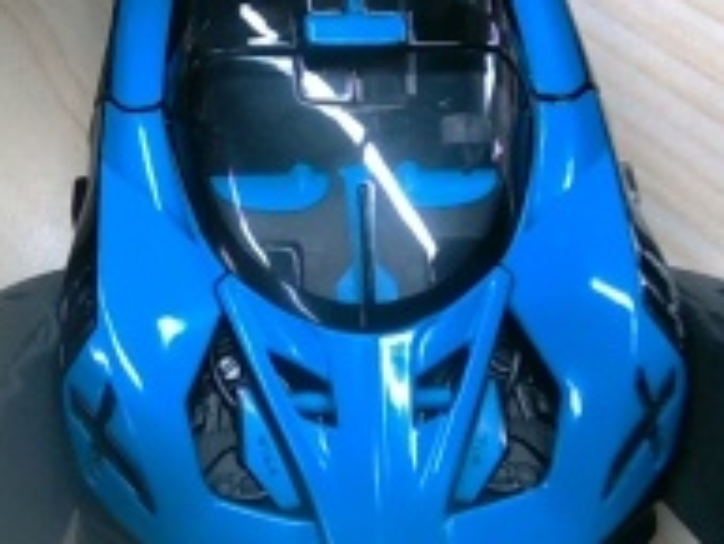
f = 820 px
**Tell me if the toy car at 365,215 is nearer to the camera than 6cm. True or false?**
False

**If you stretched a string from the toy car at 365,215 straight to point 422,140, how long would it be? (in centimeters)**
About 1.0cm

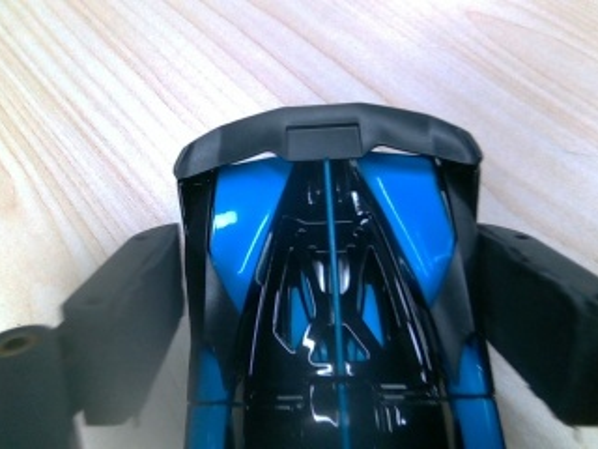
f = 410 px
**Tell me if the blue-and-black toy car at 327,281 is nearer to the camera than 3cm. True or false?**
False

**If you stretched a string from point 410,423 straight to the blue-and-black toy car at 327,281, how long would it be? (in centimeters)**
About 2.7cm

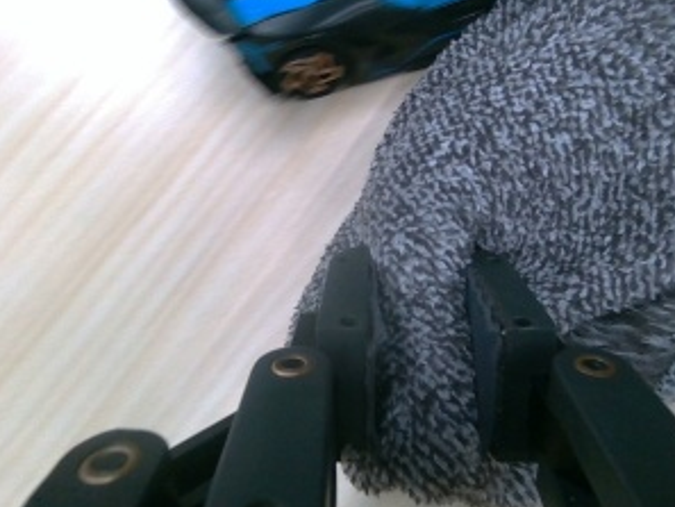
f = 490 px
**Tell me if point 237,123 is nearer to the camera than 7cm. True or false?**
False

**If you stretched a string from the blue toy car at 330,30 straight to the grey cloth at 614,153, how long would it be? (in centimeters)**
About 8.0cm

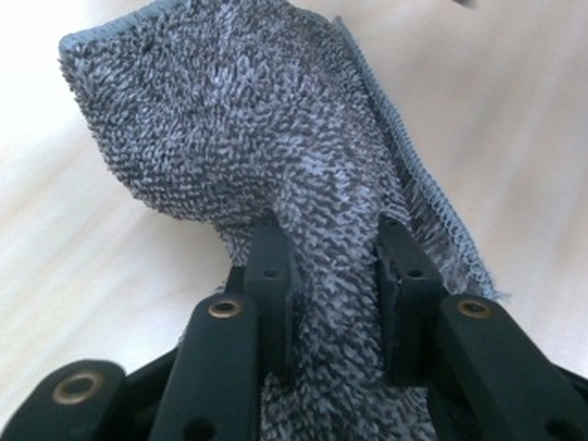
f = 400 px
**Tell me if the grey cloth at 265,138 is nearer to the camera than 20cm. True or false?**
True

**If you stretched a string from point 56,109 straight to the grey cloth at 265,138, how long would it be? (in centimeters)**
About 15.2cm

